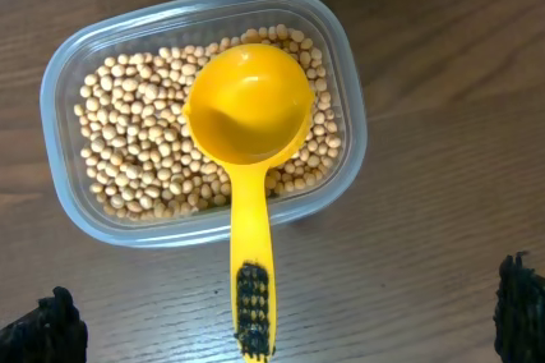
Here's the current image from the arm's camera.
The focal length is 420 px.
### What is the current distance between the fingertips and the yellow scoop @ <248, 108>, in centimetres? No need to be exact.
15

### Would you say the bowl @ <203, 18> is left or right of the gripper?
left

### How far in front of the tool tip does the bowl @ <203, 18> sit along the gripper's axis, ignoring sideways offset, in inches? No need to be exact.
6

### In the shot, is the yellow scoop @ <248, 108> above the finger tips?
yes

